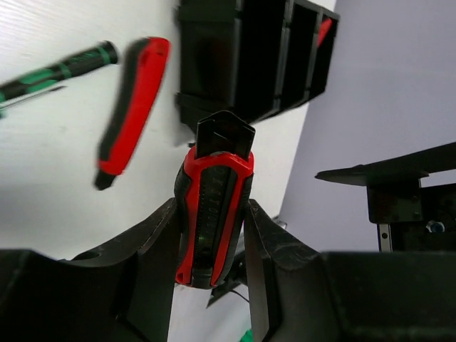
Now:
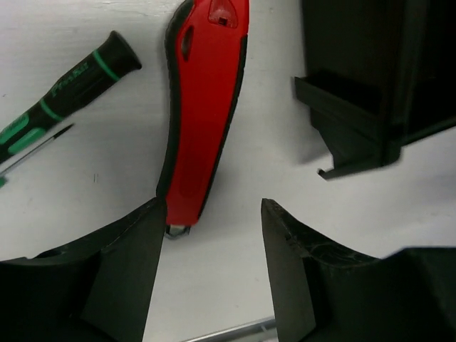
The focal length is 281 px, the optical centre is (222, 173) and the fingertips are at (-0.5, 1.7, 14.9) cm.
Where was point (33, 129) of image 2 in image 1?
[51, 79]
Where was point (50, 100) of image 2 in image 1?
[70, 66]
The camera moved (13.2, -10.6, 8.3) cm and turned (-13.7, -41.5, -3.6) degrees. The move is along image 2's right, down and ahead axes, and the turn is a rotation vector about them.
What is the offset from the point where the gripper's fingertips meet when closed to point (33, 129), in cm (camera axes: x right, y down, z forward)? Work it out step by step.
In image 1: (51, 79)
Lens distortion: small
With the camera's turn undone = (51, 79) rotated by (13.7, 41.5, 3.6) degrees = (276, 9)
Disparity in x = 276 - 33 = 243 px
Pixels from centre = 276 - 222 = 54 px
Depth = (focal length * move right - pixels from centre * move ahead) / disparity = (281 * 13.2 - 54 * 8.3) / 243 = (3709.2 - 448.2) / 243 = 3261 / 243 = 13.4 cm
Right of the camera = (x - centre x) * depth / focal length = (33 - 222) * 13.4 / 281 = -9.0 cm
Down from the camera = (y - centre y) * depth / focal length = (129 - 173) * 13.4 / 281 = -2.1 cm
Offset = (right, down, depth) - fingertips = (-9.0, -2.1, 13.4) - (-0.5, 1.7, 14.9) = (-8.5, -3.8, -1.5) cm
Between the fingers? no
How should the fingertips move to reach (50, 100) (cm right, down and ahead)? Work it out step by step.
In image 1: (70, 66)
Lens distortion: small
With the camera's turn undone = (70, 66) rotated by (13.7, 41.5, 3.6) degrees = (293, -10)
Disparity in x = 293 - 50 = 243 px
Pixels from centre = 293 - 222 = 71 px
Depth = (focal length * move right - pixels from centre * move ahead) / disparity = (281 * 13.2 - 71 * 8.3) / 243 = (3709.2 - 589.3) / 243 = 3119.9 / 243 = 12.8 cm
Right of the camera = (x - centre x) * depth / focal length = (50 - 222) * 12.8 / 281 = -7.8 cm
Down from the camera = (y - centre y) * depth / focal length = (100 - 173) * 12.8 / 281 = -3.3 cm
Offset = (right, down, depth) - fingertips = (-7.8, -3.3, 12.8) - (-0.5, 1.7, 14.9) = (-7.3, -5.0, -2.1) cm
Between the fingers? no
